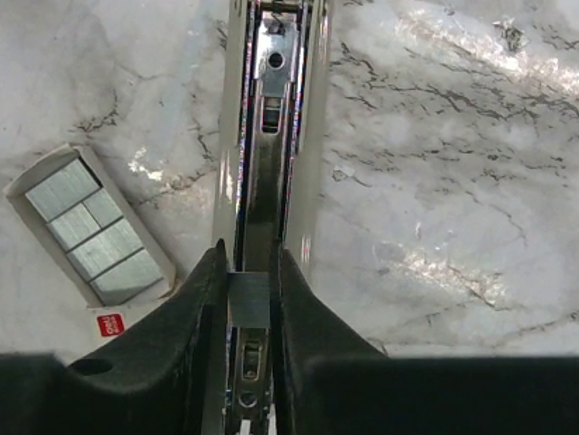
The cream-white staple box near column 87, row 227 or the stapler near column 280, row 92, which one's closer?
Going with the stapler.
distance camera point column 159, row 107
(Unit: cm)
I'd estimate 18.2 cm.
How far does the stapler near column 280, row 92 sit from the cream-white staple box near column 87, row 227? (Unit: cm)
Straight line: 8.5 cm.
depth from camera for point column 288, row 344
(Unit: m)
Around 0.086 m.
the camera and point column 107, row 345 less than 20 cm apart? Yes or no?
Yes
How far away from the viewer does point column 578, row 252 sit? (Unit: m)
Estimated at 0.194 m.
